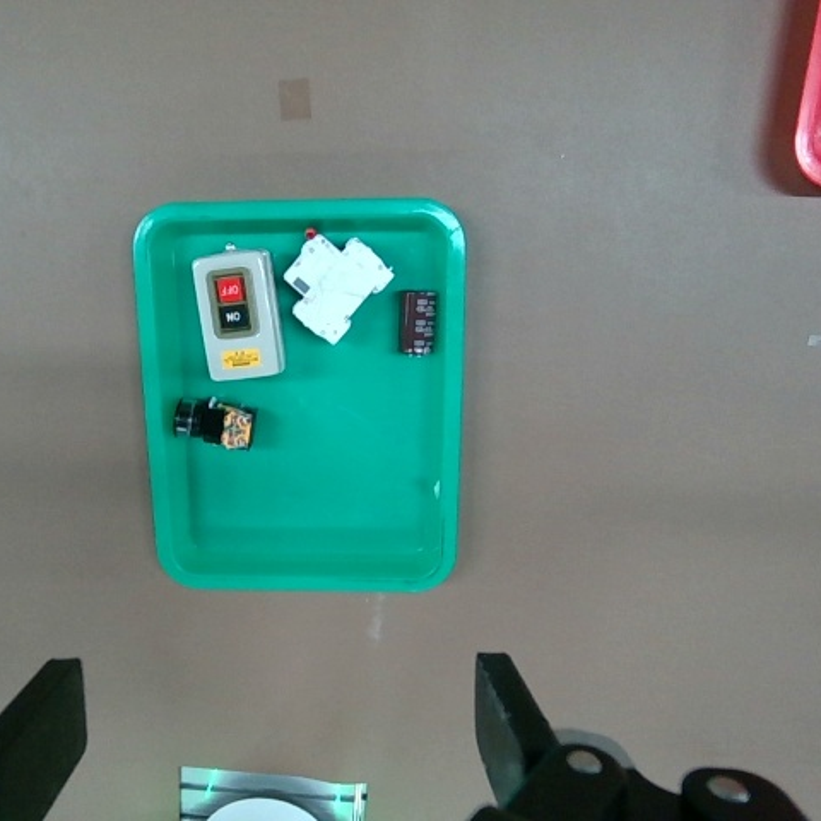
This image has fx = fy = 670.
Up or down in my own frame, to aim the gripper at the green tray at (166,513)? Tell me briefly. Go down.
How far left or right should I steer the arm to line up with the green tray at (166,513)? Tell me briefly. Something like 0.13 m left.
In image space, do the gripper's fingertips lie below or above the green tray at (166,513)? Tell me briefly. In the photo, the gripper's fingertips are below the green tray at (166,513).
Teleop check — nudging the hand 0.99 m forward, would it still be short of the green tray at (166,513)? no
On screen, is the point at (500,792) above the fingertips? No.
